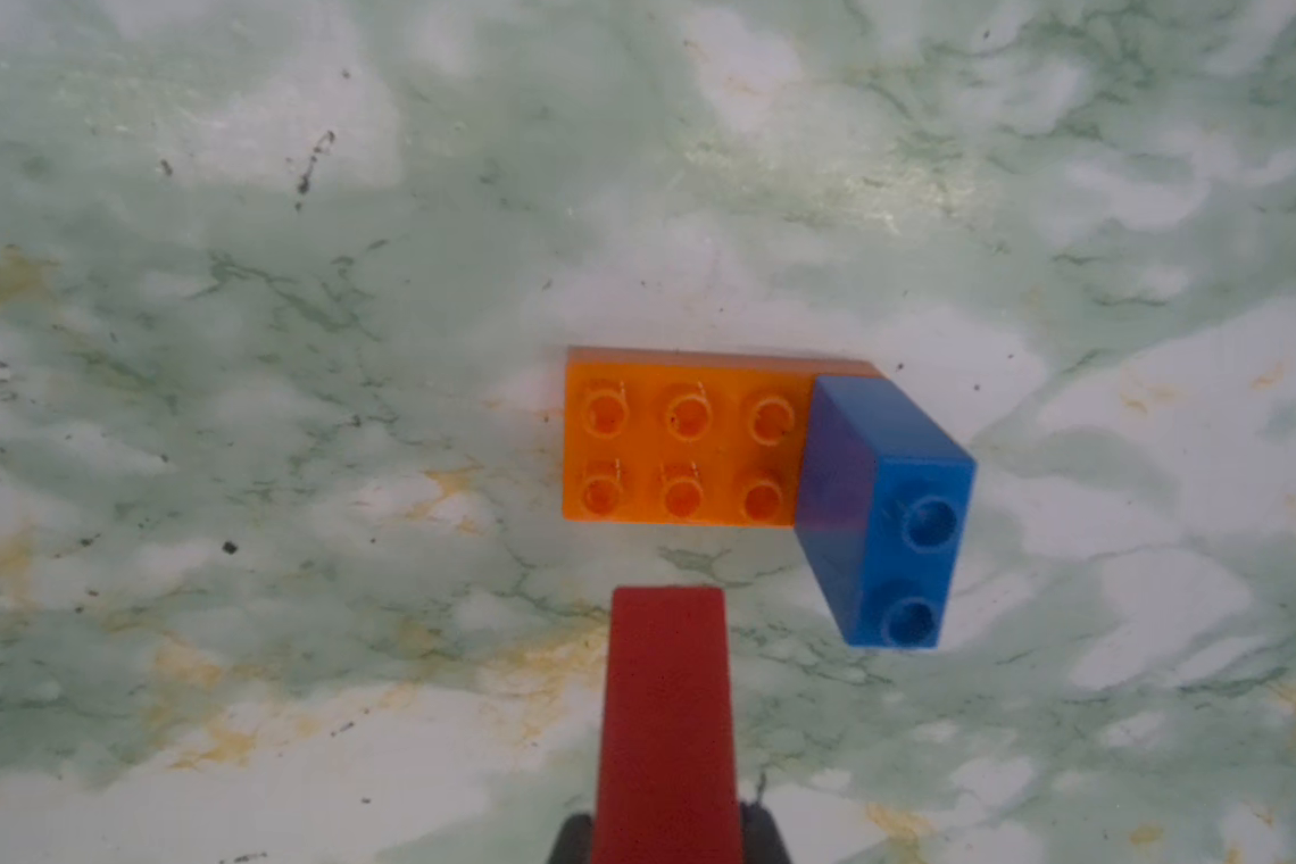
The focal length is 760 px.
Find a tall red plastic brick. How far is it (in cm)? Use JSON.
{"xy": [664, 814], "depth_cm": 7.8}
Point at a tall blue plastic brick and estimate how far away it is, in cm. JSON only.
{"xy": [883, 487], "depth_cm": 11.6}
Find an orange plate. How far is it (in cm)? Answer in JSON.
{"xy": [687, 425], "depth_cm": 14.8}
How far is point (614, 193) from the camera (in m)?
0.14
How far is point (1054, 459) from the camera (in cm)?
17.1
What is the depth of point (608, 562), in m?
0.17
